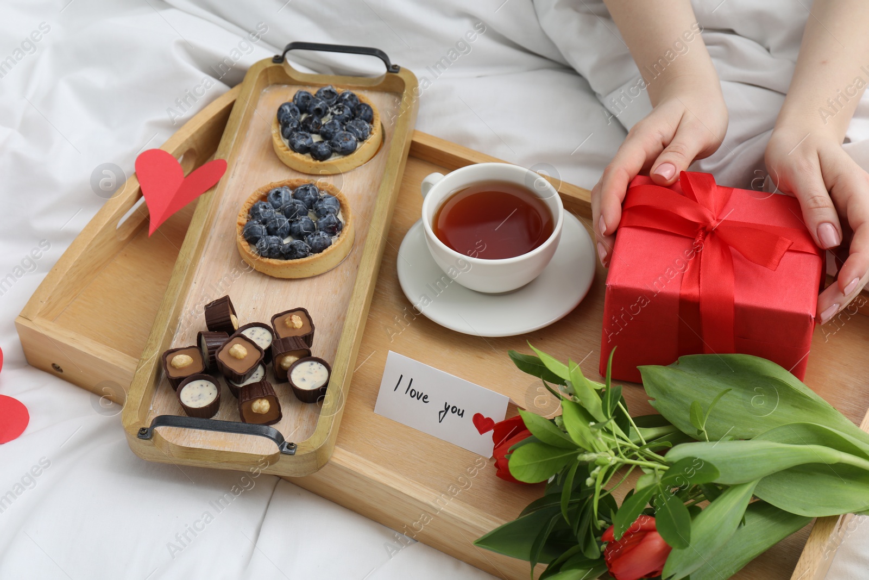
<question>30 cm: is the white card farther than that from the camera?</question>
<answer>yes</answer>
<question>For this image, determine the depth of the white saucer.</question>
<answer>about 74.4 cm</answer>
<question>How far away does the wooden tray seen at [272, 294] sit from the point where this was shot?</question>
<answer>about 76.6 cm</answer>
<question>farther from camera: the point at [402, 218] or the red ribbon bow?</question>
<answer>the point at [402, 218]</answer>
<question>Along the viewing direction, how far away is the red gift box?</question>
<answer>about 62.6 cm</answer>
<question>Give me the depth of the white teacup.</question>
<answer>about 69.7 cm</answer>
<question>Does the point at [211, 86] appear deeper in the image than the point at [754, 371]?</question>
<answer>yes</answer>
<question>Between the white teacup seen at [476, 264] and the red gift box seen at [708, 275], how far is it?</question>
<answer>about 16.7 cm</answer>
